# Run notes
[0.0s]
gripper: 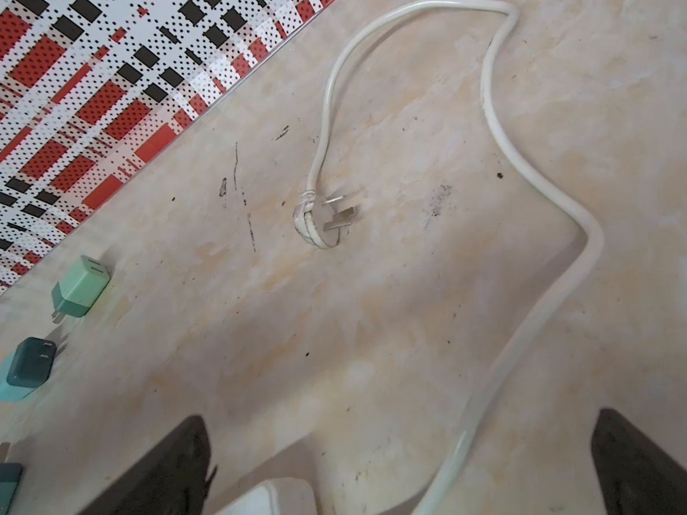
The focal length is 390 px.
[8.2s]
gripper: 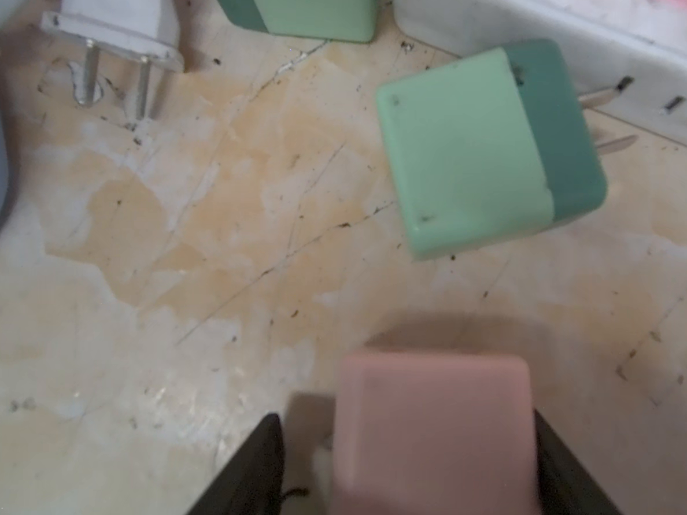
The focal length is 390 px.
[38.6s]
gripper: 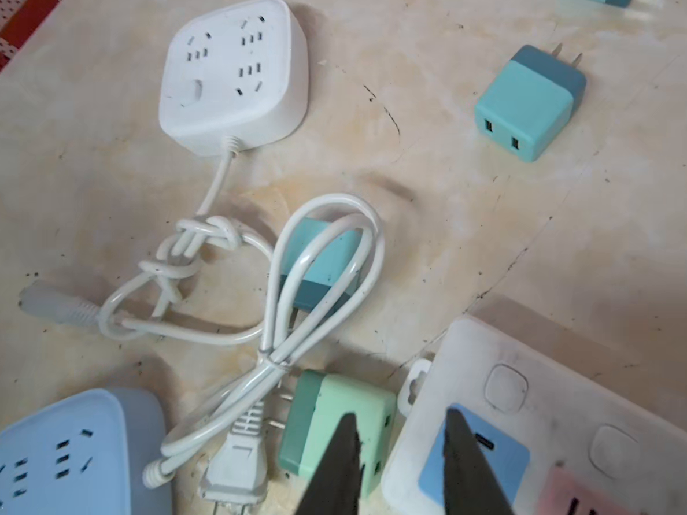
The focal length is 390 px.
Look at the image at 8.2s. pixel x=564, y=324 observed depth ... 10 cm.
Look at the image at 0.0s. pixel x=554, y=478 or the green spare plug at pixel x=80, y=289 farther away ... The green spare plug at pixel x=80, y=289.
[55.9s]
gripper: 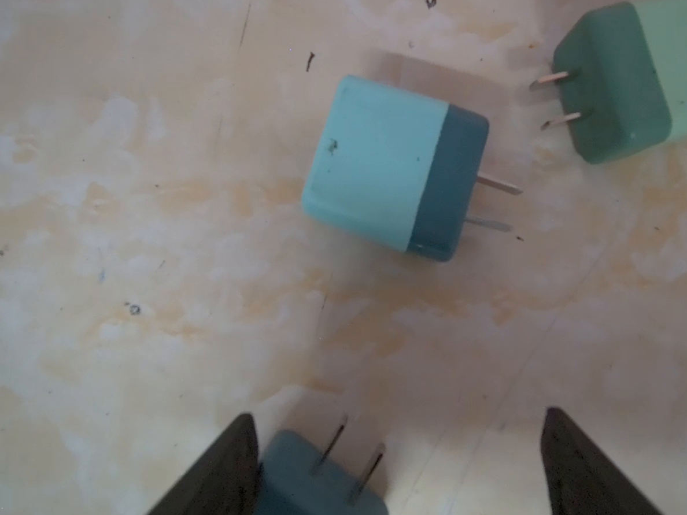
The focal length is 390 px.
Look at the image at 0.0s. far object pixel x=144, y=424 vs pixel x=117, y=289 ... Pixel x=117, y=289.
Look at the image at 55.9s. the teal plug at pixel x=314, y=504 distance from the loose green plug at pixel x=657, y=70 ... 14 cm.
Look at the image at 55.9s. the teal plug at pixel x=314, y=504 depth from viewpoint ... 10 cm.
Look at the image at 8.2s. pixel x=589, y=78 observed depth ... 9 cm.
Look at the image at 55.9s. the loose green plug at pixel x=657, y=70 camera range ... 9 cm.
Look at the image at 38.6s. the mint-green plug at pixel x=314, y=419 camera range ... 19 cm.
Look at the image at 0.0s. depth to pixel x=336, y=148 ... 30 cm.
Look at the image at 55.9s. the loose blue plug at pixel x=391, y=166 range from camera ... 10 cm.
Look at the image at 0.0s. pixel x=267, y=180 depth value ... 34 cm.
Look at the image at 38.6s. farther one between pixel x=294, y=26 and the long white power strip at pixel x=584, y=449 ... Pixel x=294, y=26.
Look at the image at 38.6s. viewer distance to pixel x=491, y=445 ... 15 cm.
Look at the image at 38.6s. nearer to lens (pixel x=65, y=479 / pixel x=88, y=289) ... Pixel x=65, y=479.
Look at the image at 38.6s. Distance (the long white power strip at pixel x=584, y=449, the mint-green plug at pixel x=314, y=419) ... 11 cm.
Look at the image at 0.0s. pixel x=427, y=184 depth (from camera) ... 23 cm.
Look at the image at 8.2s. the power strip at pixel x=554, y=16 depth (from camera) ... 8 cm.
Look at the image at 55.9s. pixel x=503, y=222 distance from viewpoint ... 12 cm.
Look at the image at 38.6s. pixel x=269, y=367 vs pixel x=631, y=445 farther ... Pixel x=269, y=367.
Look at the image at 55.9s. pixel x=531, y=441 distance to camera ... 12 cm.
